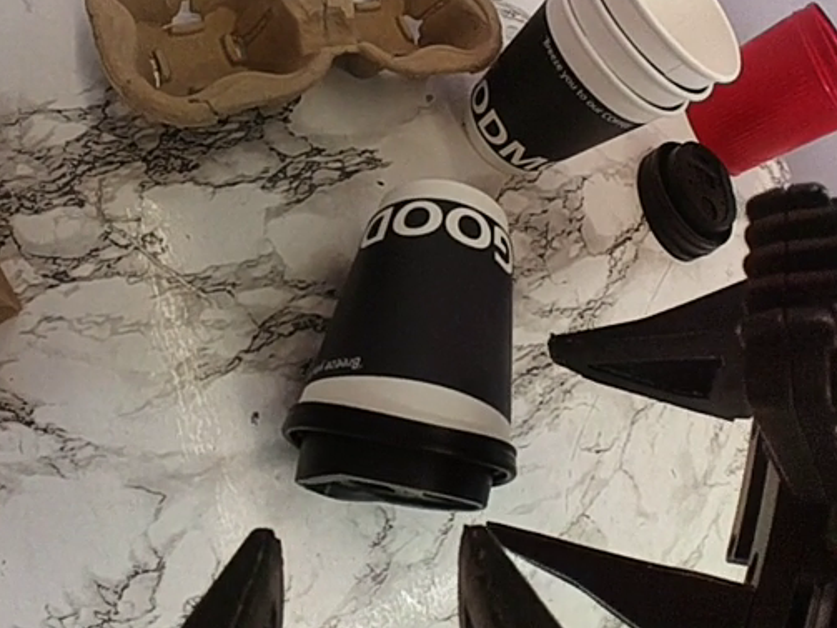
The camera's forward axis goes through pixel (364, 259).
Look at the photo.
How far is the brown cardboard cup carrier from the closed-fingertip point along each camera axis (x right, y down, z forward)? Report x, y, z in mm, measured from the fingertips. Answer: (-36, -169, 148)
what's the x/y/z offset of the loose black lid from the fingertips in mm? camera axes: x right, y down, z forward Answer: (225, -95, 254)
